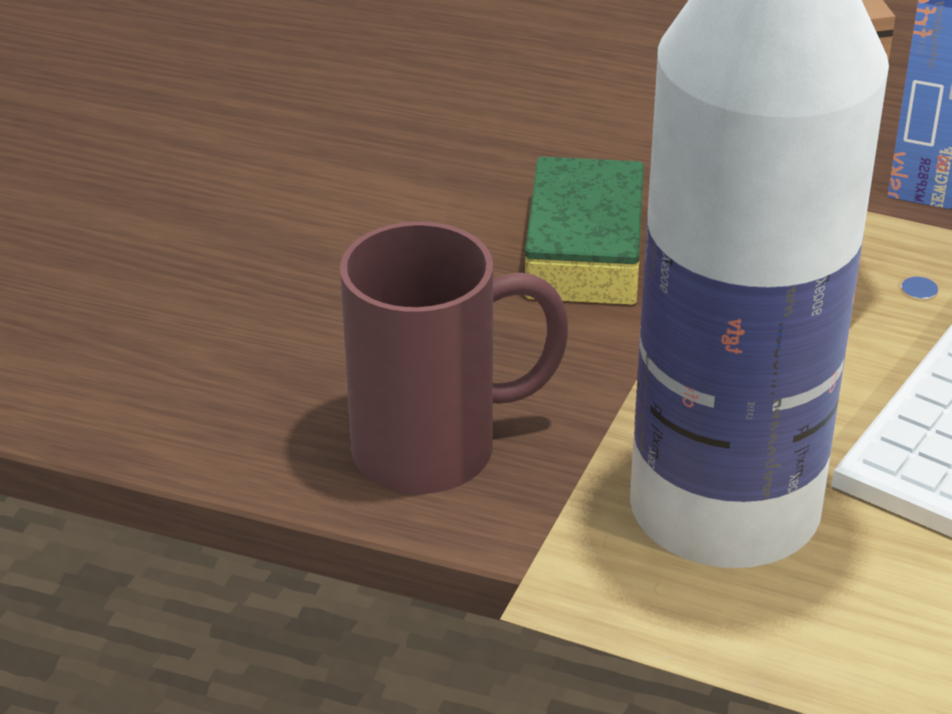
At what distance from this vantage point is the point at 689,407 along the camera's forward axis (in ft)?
2.606

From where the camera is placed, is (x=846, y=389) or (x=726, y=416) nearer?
(x=726, y=416)

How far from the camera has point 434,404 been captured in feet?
2.782

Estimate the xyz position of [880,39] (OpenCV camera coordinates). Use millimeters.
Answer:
(185, -145, 868)

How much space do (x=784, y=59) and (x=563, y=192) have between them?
0.331 m

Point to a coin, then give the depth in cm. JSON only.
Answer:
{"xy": [919, 288], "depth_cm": 99.9}

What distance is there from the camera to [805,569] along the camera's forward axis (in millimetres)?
841

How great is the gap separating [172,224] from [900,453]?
421 mm

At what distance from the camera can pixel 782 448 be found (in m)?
0.801

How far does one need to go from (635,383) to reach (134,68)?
0.426m

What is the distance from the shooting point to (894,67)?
118.2 centimetres

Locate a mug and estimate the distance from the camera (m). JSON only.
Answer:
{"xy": [430, 353], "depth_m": 0.830}

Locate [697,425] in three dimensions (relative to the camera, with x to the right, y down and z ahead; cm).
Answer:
(9.3, 2.9, 79.7)

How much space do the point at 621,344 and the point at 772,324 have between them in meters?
0.215

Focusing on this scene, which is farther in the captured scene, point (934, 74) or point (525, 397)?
point (934, 74)

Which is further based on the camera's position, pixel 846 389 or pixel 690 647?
pixel 846 389

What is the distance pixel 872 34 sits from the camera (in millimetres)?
715

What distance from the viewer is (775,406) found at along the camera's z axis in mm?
784

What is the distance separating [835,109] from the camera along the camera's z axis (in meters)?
0.699
